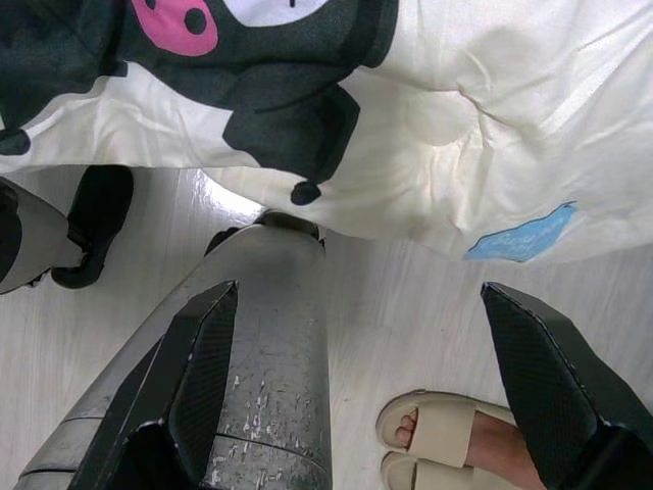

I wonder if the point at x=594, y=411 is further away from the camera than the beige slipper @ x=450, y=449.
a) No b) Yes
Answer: a
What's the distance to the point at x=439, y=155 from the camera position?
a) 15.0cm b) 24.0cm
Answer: b
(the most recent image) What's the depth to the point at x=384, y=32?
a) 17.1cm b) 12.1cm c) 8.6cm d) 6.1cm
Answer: a
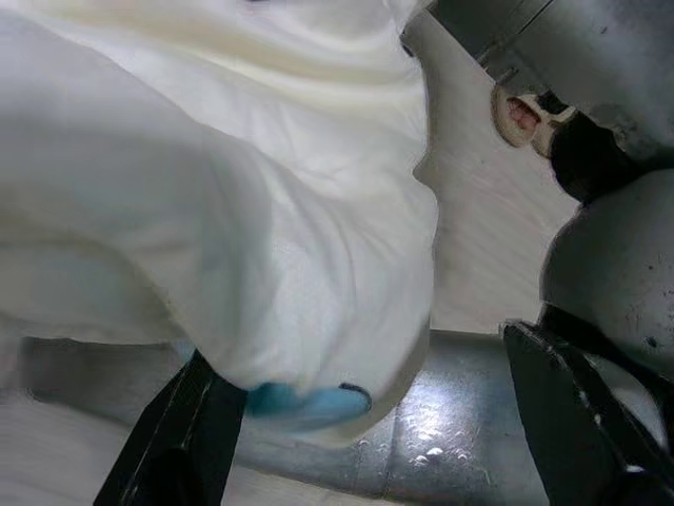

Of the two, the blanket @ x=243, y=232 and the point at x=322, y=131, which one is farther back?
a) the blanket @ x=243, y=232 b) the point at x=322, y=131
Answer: b
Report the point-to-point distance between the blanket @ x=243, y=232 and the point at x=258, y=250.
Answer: 0.4cm.
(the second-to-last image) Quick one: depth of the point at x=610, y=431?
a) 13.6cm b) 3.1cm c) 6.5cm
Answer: c
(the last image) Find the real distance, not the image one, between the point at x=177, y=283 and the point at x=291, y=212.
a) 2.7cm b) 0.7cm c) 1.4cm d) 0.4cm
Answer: a
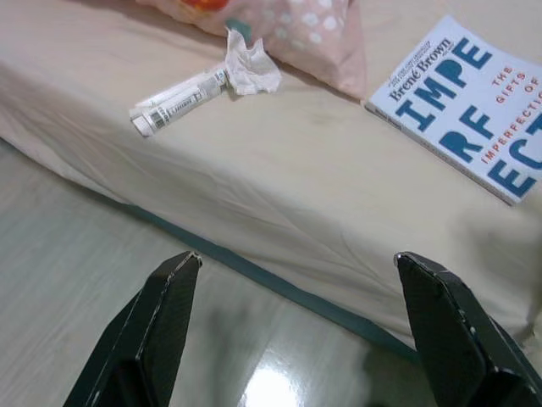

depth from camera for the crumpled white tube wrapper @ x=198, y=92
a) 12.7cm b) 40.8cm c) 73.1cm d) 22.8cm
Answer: b
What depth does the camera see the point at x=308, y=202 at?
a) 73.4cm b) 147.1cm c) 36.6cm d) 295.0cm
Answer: c
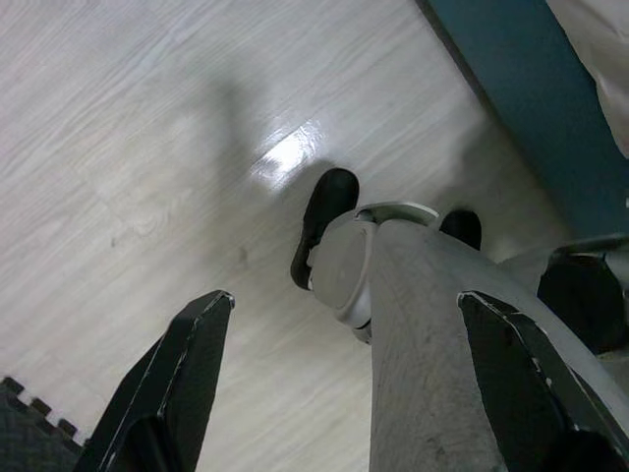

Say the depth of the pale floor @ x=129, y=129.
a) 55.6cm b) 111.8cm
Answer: a
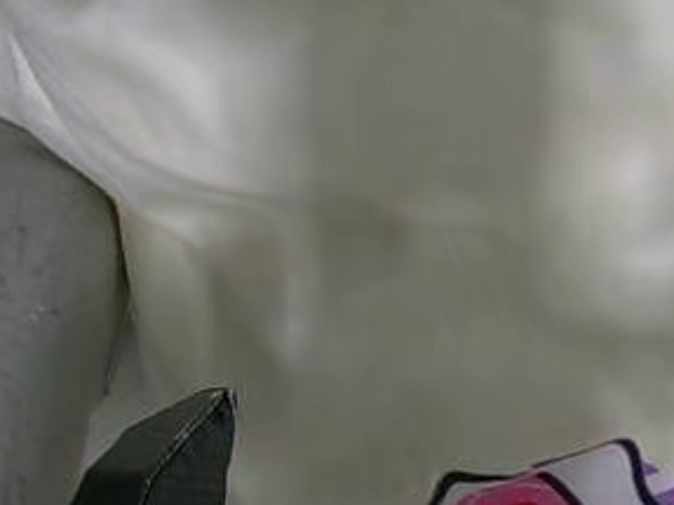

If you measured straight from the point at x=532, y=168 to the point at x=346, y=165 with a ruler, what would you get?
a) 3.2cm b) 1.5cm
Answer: a
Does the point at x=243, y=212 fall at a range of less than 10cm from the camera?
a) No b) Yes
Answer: a
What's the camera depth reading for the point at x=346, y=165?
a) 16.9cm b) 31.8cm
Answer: a
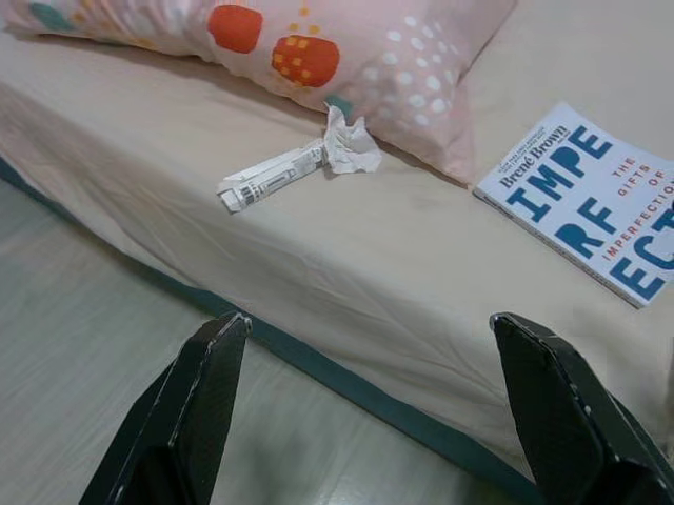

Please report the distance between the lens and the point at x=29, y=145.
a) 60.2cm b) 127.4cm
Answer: a
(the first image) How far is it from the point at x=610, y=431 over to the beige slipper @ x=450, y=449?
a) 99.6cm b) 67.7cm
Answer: b
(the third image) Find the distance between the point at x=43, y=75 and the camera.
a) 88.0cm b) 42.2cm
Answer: b
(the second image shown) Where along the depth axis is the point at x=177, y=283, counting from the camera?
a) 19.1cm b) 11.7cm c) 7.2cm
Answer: c
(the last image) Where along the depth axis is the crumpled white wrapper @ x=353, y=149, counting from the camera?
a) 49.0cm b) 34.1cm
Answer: a
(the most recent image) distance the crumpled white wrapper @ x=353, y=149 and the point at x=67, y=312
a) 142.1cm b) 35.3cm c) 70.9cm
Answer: c
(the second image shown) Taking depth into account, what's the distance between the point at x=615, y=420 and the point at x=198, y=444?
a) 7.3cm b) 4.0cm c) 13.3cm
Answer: a
